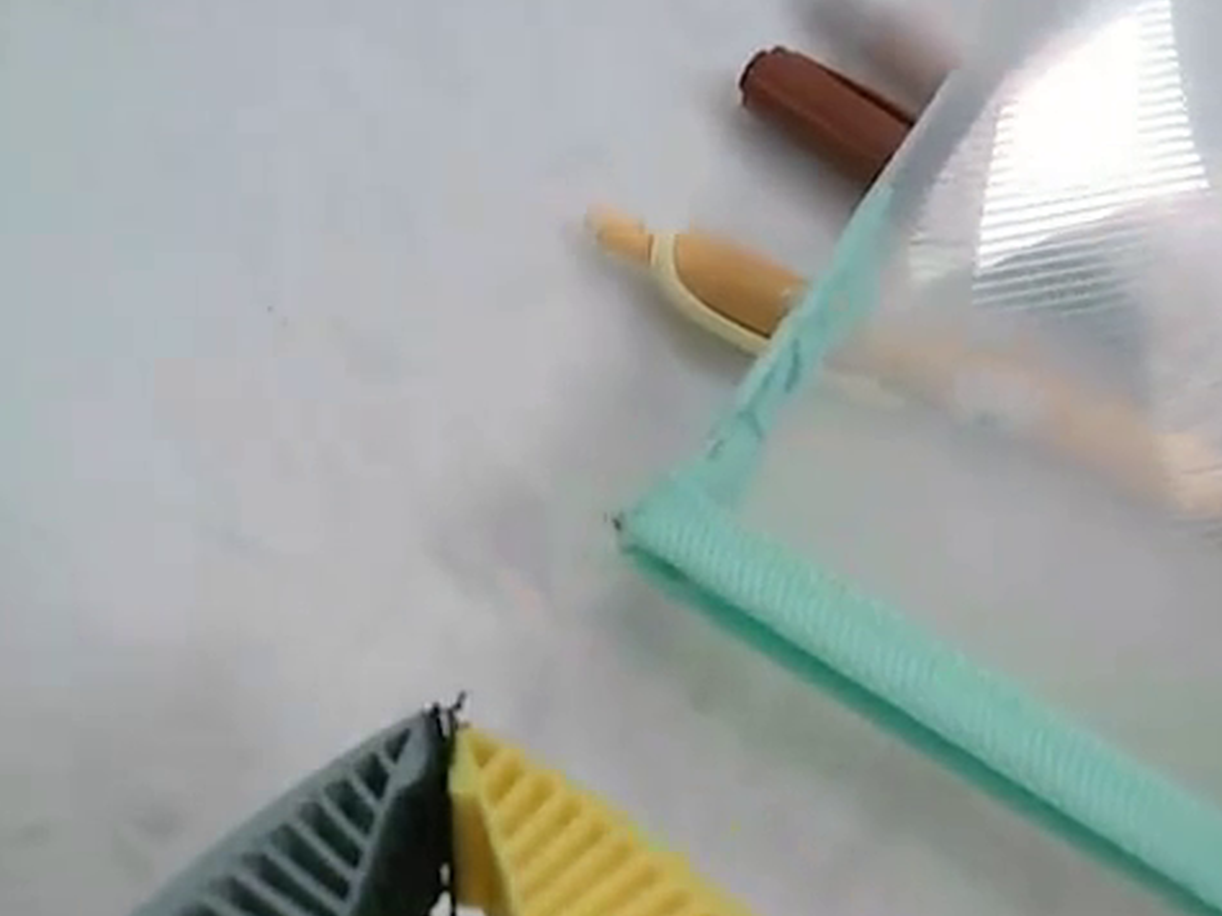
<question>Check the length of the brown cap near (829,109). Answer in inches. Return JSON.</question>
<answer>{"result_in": 1.1}</answer>
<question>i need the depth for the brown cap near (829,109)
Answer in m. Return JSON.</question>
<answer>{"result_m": 0.190}</answer>
